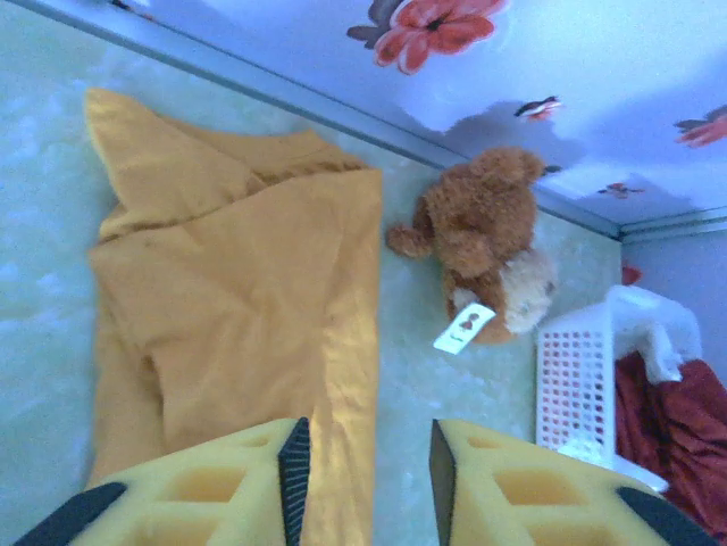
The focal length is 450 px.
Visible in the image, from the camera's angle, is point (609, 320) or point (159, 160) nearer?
point (159, 160)

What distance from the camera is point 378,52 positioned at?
34.4cm

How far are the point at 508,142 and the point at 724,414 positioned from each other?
1.274 ft

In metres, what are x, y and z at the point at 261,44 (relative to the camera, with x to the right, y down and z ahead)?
(-0.078, -0.175, 0.340)

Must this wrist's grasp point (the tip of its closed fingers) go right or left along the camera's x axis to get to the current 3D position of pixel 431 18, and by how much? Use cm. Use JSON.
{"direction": "right", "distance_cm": 4.6}

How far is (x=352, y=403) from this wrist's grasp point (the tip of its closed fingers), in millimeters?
268

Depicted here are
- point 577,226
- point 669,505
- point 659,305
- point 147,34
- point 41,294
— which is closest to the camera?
point 669,505

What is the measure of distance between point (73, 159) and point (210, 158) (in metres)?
0.080

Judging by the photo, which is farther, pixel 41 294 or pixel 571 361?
pixel 571 361

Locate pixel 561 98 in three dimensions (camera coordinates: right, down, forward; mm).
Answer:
(177, -155, 396)

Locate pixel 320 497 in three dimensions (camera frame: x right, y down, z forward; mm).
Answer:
(-32, 168, 333)

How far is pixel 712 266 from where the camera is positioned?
0.667 metres

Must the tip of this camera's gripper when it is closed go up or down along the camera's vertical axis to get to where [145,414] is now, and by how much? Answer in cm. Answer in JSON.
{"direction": "down", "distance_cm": 5.6}

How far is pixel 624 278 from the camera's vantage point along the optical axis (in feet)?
2.473

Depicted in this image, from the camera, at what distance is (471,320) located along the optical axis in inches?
15.18

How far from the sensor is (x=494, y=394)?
0.486 meters

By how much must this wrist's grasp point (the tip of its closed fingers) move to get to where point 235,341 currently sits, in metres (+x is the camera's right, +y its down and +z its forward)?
(-0.087, 0.017, 0.206)

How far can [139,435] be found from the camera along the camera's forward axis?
265mm

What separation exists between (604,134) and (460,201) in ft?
0.643

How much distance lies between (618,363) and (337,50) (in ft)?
1.687

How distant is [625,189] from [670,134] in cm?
15.2

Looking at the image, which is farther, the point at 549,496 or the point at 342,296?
the point at 342,296

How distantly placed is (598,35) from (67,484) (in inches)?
17.63

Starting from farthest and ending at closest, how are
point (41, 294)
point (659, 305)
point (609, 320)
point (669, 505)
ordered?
point (659, 305), point (609, 320), point (41, 294), point (669, 505)

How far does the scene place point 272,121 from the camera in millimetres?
353

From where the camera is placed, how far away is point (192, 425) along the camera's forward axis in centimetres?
27.8

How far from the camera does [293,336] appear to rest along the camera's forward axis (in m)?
0.327
